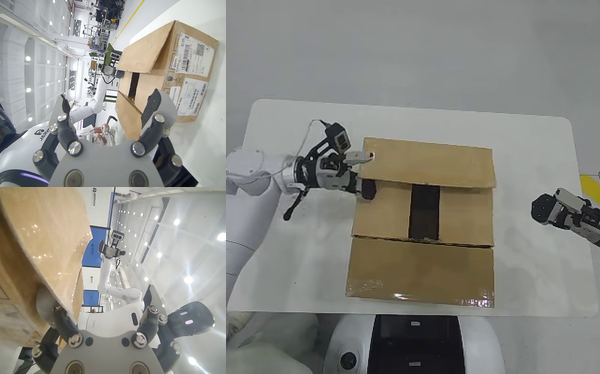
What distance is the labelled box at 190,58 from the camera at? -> around 0.19 m
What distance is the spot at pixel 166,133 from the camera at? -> around 0.07 m
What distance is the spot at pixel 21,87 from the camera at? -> around 3.81 m
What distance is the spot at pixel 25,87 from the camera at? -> around 4.15 m
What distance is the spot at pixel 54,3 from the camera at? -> around 4.47 m
